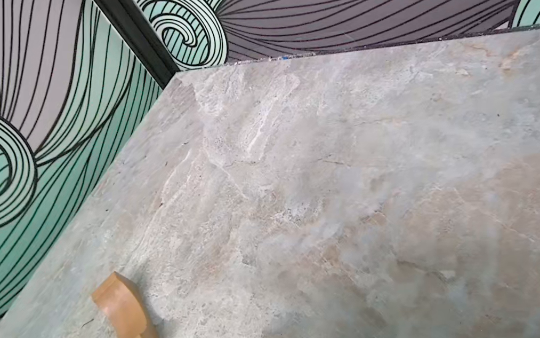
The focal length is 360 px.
Please tell me the depth of pixel 393,15 as seen from the camera.
33 cm
Please tell me the depth of pixel 195,102 as seen from the camera.
37 cm
Please tell me the depth of pixel 4,246 as seen from the camera.
39 cm
Please tell me the depth of pixel 71,337 as seen from the camera.
28 cm
Please tell me the depth of pixel 316,192 as seen from the camera.
26 cm
Please tell me the depth of pixel 141,206 as seen from the camera.
32 cm
